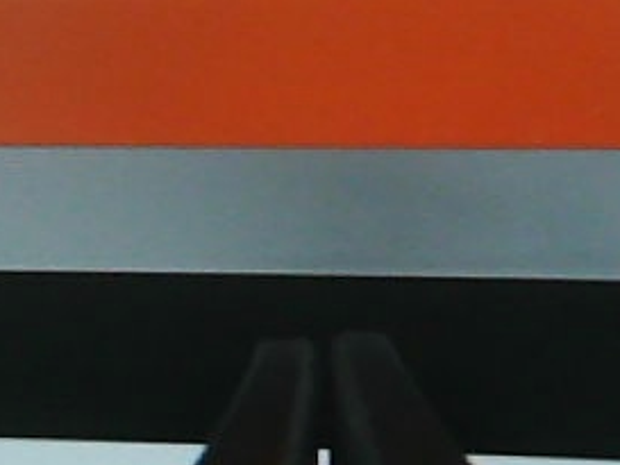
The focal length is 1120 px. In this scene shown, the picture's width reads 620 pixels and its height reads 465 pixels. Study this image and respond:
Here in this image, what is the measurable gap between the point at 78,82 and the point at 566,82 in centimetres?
5.4

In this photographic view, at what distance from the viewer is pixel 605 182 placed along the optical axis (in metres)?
0.18

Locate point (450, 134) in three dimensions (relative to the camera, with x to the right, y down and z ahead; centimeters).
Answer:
(1.6, -1.1, 12.5)

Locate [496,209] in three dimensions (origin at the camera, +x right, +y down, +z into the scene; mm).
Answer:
(30, -4, 182)

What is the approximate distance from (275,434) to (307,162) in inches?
3.47

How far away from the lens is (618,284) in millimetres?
188

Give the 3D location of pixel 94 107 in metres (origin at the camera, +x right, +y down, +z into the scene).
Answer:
(-0.025, -0.014, 0.127)

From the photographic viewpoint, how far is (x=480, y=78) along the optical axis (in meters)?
0.12

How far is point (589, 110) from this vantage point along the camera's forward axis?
0.12 m

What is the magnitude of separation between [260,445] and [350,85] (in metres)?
0.04

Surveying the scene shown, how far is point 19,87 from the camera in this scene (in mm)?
127

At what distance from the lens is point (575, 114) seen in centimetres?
12.2

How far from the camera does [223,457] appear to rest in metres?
0.09

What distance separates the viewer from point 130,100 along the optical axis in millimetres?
127

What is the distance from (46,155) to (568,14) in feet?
0.33

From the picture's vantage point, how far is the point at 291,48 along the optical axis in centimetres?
12.1

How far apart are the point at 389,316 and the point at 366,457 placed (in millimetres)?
103
